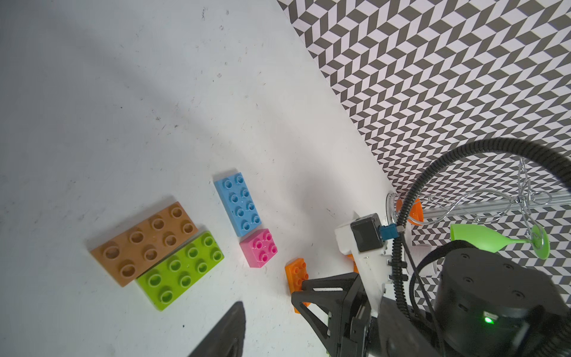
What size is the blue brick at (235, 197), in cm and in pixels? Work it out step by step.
Real size ≈ 6.6 cm
Edges: (227, 177), (250, 231)
Size in the image = sqrt((250 - 227)^2 + (231 - 177)^2) = 59 px
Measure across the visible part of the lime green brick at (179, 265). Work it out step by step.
Real size ≈ 3.1 cm
Edges: (172, 254), (192, 284)
Size in the image = sqrt((192 - 172)^2 + (284 - 254)^2) = 36 px
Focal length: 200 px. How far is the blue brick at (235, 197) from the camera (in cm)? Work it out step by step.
Depth = focal length * real size / size in the image = 200 * 6.6 / 59 = 22.4 cm
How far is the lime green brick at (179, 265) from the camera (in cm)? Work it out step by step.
Depth = focal length * real size / size in the image = 200 * 3.1 / 36 = 17.2 cm
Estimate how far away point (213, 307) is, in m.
0.205
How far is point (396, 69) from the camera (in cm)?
45.4
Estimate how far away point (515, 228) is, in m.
0.703
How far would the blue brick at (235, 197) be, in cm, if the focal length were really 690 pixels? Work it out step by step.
Depth = focal length * real size / size in the image = 690 * 6.6 / 59 = 77.2 cm
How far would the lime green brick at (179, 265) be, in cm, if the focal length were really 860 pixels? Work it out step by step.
Depth = focal length * real size / size in the image = 860 * 3.1 / 36 = 74.1 cm
